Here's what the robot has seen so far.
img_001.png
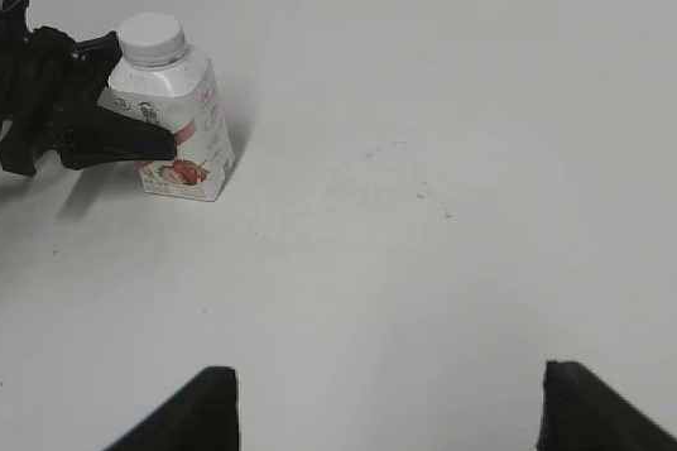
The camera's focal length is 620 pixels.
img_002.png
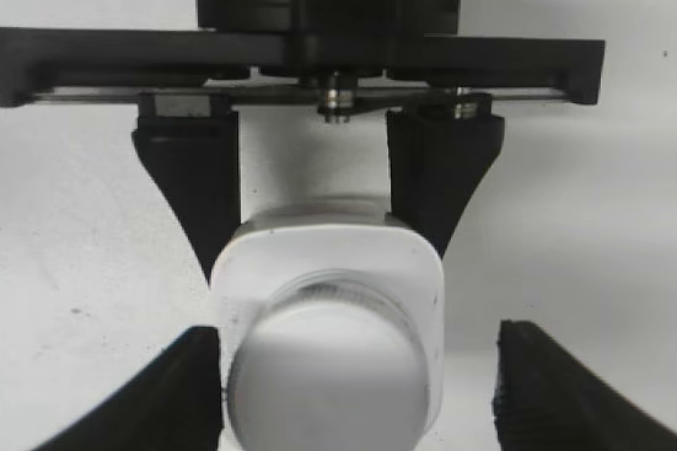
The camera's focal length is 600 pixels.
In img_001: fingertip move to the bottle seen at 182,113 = Left by 13.1 cm, then up by 0.4 cm, then forward by 31.8 cm.
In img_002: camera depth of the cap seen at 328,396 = 11.2 cm.
